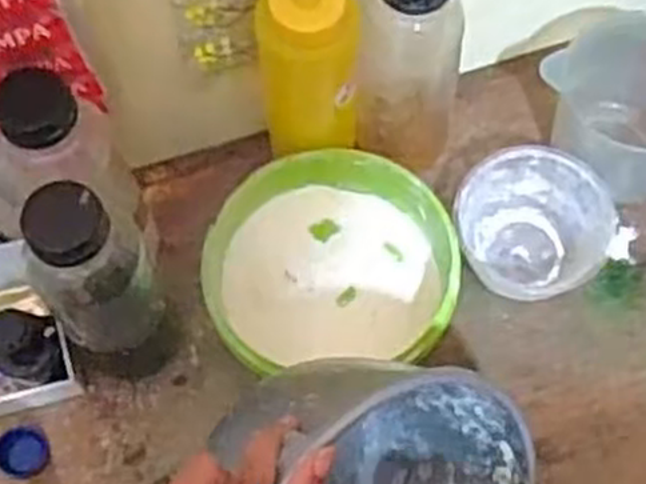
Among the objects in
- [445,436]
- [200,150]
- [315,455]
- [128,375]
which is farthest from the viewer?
[200,150]

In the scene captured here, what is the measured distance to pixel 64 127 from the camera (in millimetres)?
524

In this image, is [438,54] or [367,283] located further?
[367,283]

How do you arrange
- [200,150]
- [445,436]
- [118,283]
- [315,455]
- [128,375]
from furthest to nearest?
[200,150] > [128,375] > [445,436] > [118,283] > [315,455]

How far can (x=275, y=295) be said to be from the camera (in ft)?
2.172

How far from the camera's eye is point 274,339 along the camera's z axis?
0.649 m

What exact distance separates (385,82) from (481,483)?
24.6 centimetres

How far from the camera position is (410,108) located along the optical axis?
635mm

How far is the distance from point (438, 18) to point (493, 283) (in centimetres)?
18.5

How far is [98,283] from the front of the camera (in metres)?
0.529

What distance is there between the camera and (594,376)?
0.646 metres

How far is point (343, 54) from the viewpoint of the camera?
576 mm

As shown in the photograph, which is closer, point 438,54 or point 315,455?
point 315,455

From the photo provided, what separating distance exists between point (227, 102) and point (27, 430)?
0.266 m

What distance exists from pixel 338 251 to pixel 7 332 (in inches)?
8.60

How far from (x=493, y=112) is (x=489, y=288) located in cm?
13.2

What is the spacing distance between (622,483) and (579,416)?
0.049m

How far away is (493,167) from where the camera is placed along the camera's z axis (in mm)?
656

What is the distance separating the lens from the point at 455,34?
0.594 metres

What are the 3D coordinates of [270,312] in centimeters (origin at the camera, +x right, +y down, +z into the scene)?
(-3.4, 4.6, 65.6)

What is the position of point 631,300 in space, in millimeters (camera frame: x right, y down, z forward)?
(208, 40, 666)

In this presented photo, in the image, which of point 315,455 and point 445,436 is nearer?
point 315,455

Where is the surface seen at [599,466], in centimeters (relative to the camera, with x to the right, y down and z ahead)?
(17.5, 14.2, 62.2)
